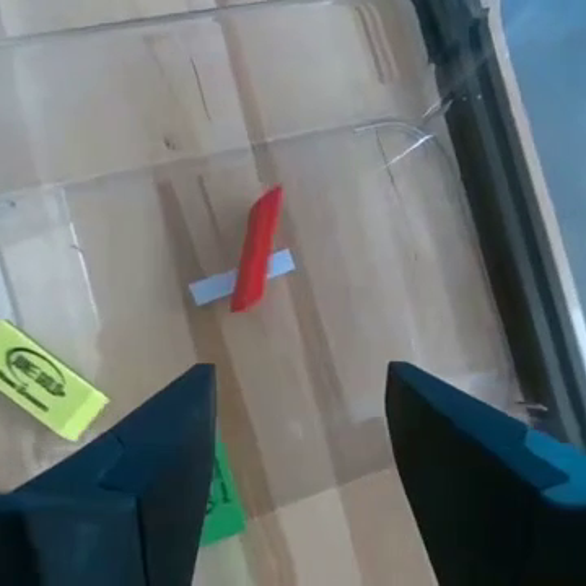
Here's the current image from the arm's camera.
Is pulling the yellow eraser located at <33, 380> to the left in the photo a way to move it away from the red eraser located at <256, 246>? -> yes
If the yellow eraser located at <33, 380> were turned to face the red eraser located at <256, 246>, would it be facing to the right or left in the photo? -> right
